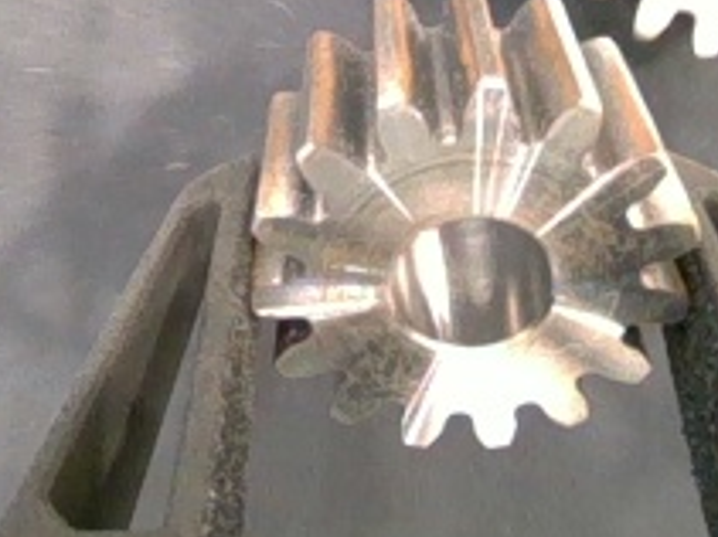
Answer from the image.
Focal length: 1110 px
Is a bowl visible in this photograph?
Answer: No, there is no bowl visible in the photograph.
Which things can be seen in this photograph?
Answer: The photograph shows a large silver gear, part of another toothed metal piece at the top right, two dark gripper fingers and a grey surface.
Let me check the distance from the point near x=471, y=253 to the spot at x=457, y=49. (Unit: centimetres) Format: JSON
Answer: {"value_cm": 2.0}
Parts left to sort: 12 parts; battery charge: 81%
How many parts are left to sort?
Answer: 12 parts
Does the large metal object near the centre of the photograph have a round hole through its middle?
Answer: Yes, it has a round hole through its middle.
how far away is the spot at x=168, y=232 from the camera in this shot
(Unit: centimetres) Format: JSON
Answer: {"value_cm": 10.8}
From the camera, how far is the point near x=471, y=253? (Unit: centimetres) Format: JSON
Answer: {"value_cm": 10.3}
